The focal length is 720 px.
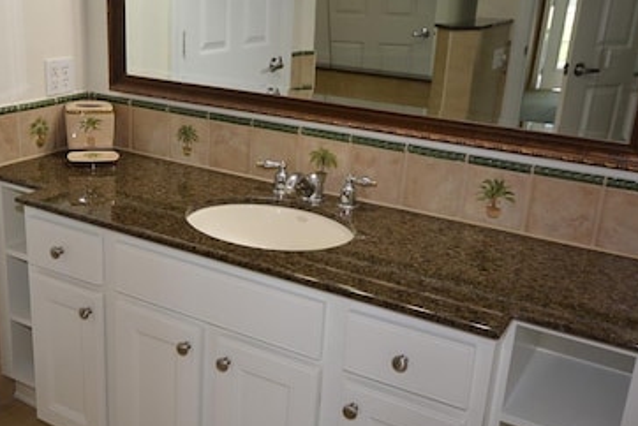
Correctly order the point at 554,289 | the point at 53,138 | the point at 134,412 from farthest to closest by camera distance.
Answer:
1. the point at 53,138
2. the point at 134,412
3. the point at 554,289

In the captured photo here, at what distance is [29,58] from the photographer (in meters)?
2.10

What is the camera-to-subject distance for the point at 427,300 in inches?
56.4

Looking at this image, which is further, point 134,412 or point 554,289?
point 134,412

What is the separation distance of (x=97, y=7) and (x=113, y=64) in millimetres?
182

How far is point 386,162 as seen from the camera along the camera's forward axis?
1914mm

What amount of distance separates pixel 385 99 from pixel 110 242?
0.79m

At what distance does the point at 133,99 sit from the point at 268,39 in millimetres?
493

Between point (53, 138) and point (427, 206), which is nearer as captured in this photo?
point (427, 206)

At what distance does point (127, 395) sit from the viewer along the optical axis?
6.11 feet

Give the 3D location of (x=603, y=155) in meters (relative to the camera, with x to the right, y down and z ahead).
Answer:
(0.62, -0.13, 1.67)

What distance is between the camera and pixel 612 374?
1.68 m

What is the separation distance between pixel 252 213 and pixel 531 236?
70 cm

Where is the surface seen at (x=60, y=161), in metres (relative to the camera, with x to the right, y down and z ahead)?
(-0.80, -0.16, 2.18)

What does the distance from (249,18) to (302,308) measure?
1.01 metres

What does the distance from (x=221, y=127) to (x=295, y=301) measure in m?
0.78

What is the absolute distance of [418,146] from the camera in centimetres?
187

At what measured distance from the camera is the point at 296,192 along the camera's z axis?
196 centimetres

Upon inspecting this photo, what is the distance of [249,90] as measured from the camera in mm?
2108

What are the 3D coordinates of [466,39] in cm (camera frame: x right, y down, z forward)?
(35, -41, 177)

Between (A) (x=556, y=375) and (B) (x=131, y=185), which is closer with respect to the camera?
(A) (x=556, y=375)

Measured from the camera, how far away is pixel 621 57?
1.62m

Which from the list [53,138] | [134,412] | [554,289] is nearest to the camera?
[554,289]
